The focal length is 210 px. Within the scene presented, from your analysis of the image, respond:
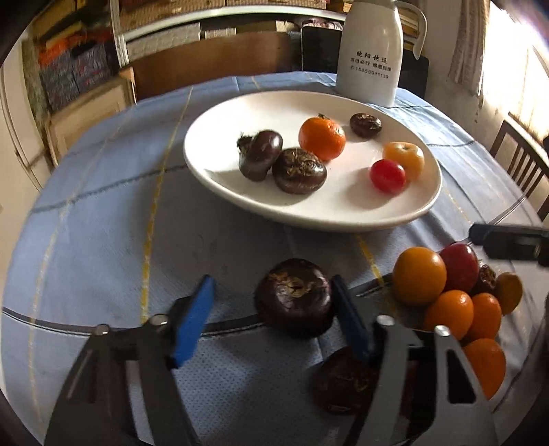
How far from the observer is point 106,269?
0.130 meters

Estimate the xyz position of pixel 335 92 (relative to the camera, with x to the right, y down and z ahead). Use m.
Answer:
(0.139, -0.288, 0.376)

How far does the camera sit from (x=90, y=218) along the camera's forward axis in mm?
164

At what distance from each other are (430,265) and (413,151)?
11.5 centimetres

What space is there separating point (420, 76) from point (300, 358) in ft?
5.576

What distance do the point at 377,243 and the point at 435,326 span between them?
7.7cm

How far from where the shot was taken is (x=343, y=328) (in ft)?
0.289

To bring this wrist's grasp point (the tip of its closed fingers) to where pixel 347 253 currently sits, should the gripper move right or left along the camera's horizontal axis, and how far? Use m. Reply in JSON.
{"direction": "right", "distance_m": 0.053}

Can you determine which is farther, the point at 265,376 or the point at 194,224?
the point at 194,224

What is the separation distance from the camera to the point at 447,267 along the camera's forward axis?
100 mm

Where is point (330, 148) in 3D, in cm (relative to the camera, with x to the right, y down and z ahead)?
(5.2, -6.9, 17.3)

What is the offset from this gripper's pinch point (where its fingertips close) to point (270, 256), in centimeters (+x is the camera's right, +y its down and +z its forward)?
(0.0, -1.4, 0.9)

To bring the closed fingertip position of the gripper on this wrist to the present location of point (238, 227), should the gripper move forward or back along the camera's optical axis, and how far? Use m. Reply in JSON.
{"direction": "forward", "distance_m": 0.024}

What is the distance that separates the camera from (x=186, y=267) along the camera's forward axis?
0.134 m

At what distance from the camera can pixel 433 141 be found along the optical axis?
0.265 metres

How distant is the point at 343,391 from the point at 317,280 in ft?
0.190

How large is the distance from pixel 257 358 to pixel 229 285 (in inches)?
1.92

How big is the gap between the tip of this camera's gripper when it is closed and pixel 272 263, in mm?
12

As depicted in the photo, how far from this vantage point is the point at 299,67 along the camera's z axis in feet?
2.947

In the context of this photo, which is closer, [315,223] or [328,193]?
[315,223]

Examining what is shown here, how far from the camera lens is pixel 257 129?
234 millimetres

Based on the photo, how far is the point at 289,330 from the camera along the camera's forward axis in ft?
0.300

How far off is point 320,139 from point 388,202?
0.079 m

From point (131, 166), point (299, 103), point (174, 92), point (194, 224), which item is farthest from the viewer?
point (174, 92)

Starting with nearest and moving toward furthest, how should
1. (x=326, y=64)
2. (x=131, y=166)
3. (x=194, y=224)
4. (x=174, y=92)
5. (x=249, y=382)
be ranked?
(x=249, y=382), (x=194, y=224), (x=131, y=166), (x=174, y=92), (x=326, y=64)

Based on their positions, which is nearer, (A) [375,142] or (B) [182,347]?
(B) [182,347]

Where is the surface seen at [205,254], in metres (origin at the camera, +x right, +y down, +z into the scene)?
(-0.046, 0.019, 0.141)
